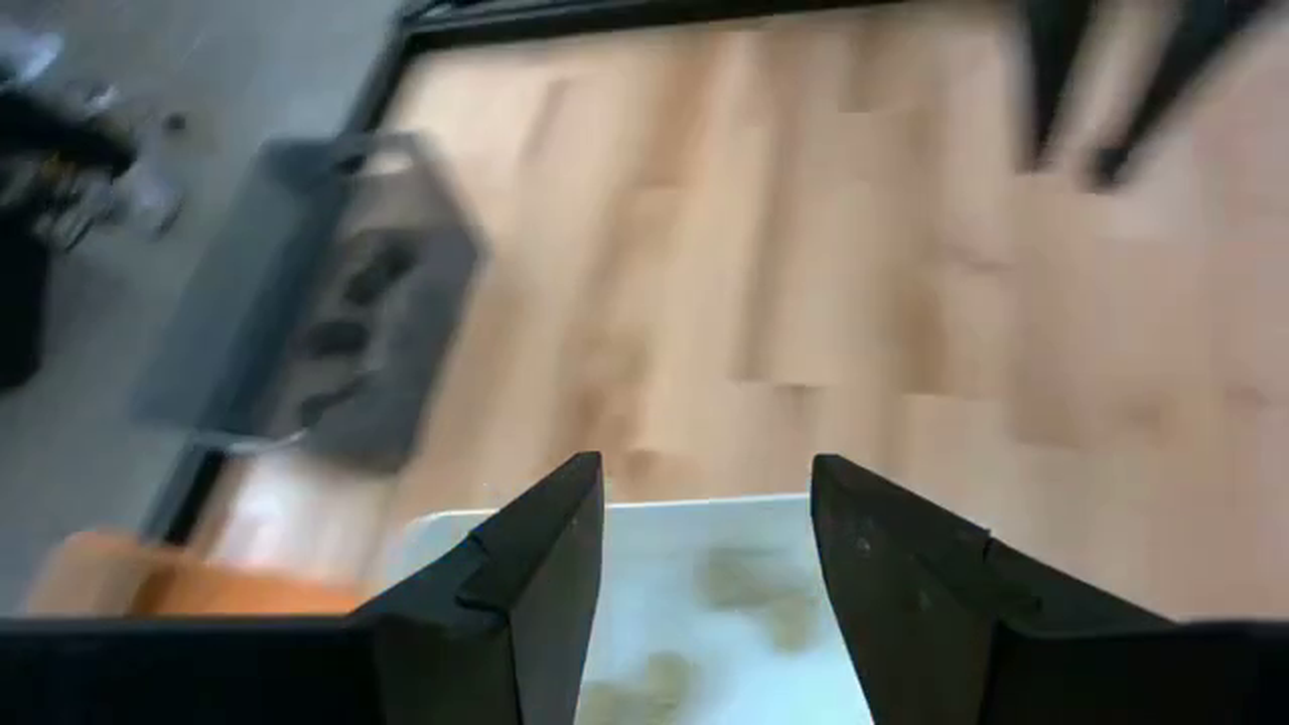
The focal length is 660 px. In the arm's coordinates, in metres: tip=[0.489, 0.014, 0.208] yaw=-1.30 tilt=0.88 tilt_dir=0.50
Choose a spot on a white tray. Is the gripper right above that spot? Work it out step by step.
White tray: pixel (758, 685)
Where the gripper would land: (797, 629)
Error right in the image ≈ -0.019 m
Error up in the image ≈ -0.022 m
Image right, in the arm's axes = (cos(yaw), sin(yaw)) = (cos(-1.30), sin(-1.30)) = (0.267, -0.964)
Image up, in the arm's axes = (-sin(yaw), cos(yaw)) = (0.964, 0.267)
Move = error right * image right + error up * image up = -0.019 * (0.267, -0.964) + (-0.022) * (0.964, 0.267) = (-0.026, 0.012) m
Target = tip + move = (0.489, 0.014) + (-0.026, 0.012) = (0.463, 0.026) m
Distance to move = sqrt((-0.026)^2 + 0.012^2) = 0.029 m
Lined up (within 0.02 m)? 0.029 >= 0.02, so no
